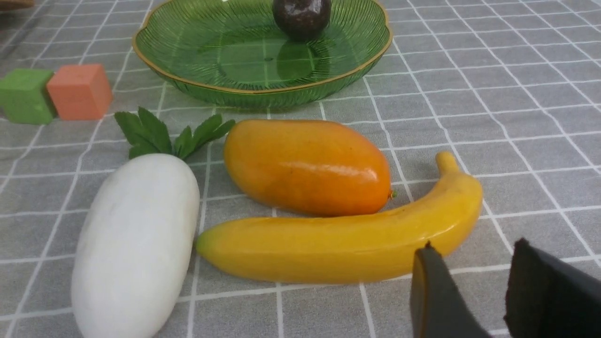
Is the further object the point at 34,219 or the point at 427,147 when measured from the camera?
the point at 427,147

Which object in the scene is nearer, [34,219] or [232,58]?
[34,219]

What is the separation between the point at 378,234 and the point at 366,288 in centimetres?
3.8

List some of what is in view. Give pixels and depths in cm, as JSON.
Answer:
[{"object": "banana", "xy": [347, 243], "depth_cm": 23.0}]

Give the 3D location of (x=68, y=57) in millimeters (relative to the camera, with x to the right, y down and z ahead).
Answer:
(-261, -129, 463)

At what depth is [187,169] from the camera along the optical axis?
0.879 feet

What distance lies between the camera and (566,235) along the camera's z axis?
0.275 metres

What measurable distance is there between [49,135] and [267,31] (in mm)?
255

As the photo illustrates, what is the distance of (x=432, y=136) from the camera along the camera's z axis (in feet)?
1.160

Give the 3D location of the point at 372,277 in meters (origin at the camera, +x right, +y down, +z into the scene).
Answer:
(0.035, 0.056, 0.237)

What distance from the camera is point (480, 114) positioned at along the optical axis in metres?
0.375

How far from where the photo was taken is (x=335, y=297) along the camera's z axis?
0.245 meters

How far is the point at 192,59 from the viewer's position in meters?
0.447

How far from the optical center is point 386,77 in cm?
42.4

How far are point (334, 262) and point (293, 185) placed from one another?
59 mm

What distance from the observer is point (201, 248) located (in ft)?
0.820

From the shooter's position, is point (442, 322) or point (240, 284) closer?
point (442, 322)

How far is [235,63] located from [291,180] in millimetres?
233
